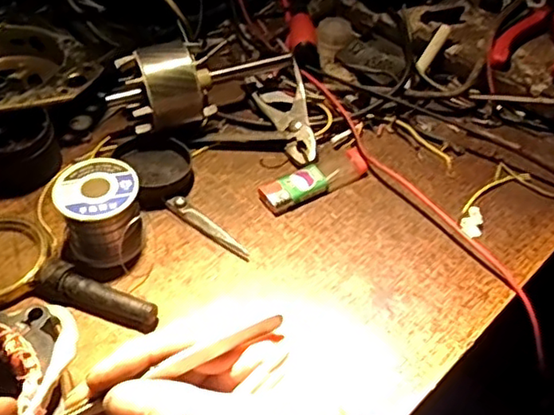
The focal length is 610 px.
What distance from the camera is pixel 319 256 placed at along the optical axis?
0.413 metres

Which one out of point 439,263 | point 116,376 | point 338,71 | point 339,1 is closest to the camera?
point 116,376

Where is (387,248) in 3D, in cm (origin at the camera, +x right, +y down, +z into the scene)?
(7.5, 2.8, 41.8)

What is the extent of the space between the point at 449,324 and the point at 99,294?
0.216 meters

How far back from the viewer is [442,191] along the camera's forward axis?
0.454 meters

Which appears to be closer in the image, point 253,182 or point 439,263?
point 439,263

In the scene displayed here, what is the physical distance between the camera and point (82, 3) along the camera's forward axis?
610mm

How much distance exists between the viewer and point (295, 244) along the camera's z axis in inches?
16.53

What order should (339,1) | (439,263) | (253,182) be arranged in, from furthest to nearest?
1. (339,1)
2. (253,182)
3. (439,263)

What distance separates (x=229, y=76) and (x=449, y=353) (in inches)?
10.57

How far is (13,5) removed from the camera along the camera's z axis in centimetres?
59.8

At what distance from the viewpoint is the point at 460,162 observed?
18.70 inches

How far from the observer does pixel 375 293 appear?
15.46 inches

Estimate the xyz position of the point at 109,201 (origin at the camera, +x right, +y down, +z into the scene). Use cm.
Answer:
(-10.3, -0.3, 37.7)

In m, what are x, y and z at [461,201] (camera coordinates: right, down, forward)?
(0.135, -0.004, 0.449)

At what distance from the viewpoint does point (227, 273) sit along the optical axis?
1.318ft

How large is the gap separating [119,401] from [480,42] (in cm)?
42.8

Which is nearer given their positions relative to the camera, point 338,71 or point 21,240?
point 21,240

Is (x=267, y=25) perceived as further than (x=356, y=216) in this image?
Yes

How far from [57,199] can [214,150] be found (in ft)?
0.452

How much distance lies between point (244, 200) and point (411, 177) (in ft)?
0.422

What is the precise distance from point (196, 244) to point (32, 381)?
0.161 metres

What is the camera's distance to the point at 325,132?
0.488m
